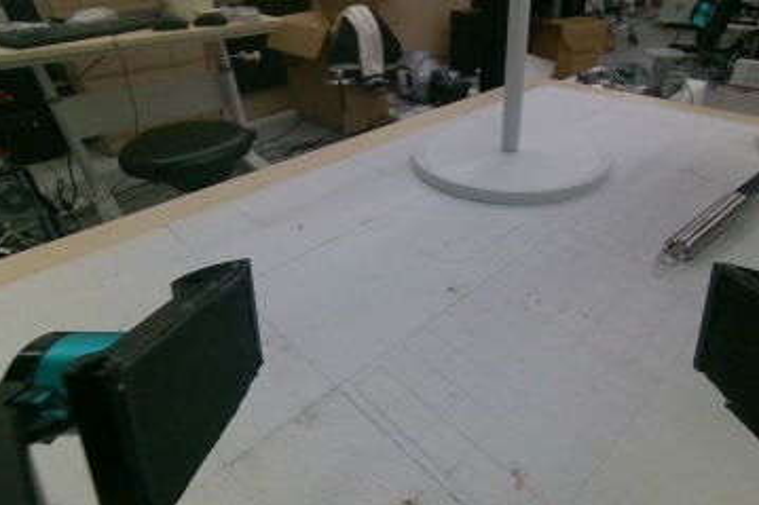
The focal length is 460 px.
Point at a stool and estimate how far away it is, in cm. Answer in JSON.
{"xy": [182, 155], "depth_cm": 106.5}
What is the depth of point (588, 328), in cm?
28.8
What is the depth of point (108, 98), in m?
1.66
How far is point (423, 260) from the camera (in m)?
0.35
